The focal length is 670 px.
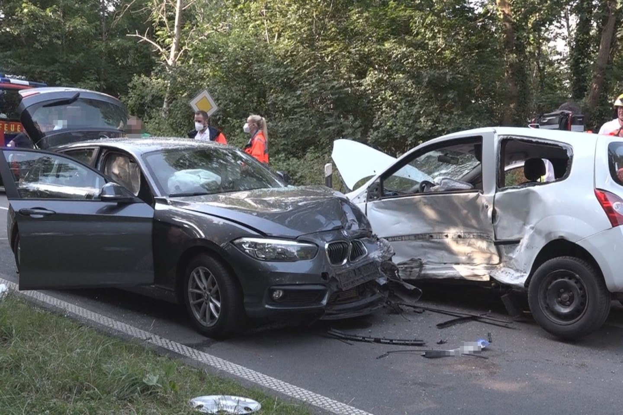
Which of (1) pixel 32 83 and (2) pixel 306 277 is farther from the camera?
(1) pixel 32 83

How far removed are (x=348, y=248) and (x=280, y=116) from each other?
14709mm

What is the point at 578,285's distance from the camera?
531cm

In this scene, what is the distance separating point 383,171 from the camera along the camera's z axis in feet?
23.5

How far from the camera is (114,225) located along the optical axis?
5.73 metres

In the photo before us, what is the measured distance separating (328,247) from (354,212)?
75 centimetres

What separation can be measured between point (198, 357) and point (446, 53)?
13978 mm

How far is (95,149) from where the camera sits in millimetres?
6875

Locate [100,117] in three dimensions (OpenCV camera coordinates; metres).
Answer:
(-3.94, -1.68, 12.47)

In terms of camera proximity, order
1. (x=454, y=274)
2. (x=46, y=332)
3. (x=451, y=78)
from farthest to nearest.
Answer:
(x=451, y=78) → (x=454, y=274) → (x=46, y=332)

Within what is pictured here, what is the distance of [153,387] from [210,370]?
896mm

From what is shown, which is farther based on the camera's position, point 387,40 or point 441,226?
point 387,40

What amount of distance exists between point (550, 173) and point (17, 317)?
4.80 m

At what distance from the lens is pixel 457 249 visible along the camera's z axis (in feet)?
21.2

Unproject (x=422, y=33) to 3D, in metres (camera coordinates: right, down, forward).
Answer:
(2.88, -4.52, 17.41)

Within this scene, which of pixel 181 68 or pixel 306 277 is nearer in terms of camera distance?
pixel 306 277

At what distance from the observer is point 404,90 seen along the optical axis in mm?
17188

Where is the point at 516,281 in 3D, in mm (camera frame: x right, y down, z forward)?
(1778, 643, 5789)

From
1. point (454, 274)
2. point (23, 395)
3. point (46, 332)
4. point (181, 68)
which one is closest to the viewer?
point (23, 395)

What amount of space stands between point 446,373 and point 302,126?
14096mm

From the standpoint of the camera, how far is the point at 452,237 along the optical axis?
648 cm

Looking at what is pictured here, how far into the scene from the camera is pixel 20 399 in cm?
367

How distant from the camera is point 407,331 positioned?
5766mm
